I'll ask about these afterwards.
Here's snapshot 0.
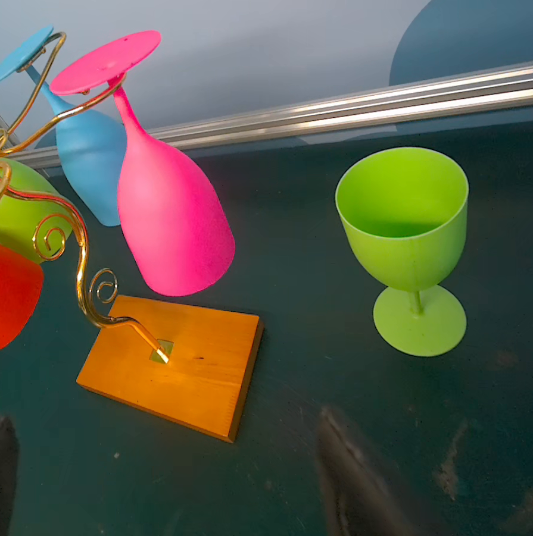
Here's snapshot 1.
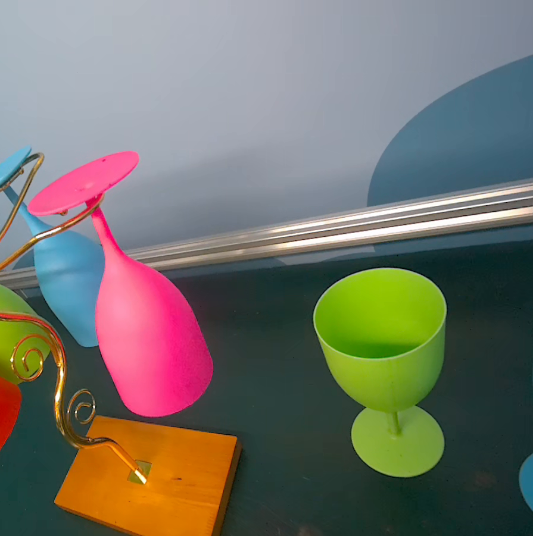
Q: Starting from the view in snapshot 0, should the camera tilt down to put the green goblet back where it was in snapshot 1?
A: no
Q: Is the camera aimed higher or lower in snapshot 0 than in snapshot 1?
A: lower
